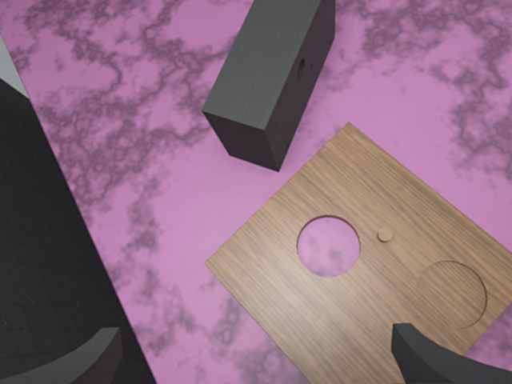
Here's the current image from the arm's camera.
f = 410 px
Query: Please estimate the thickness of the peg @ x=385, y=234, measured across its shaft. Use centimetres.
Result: roughly 1.1 centimetres
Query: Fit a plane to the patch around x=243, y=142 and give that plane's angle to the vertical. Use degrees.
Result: roughly 0 deg
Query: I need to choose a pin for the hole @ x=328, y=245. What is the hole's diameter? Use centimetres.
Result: roughly 5.2 centimetres
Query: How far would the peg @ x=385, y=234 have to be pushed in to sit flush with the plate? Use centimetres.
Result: roughly 0.9 centimetres
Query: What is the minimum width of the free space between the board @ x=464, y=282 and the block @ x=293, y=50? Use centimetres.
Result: roughly 1.5 centimetres
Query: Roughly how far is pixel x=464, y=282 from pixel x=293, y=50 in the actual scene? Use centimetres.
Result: roughly 22.2 centimetres
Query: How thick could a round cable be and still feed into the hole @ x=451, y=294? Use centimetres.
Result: roughly 5.1 centimetres
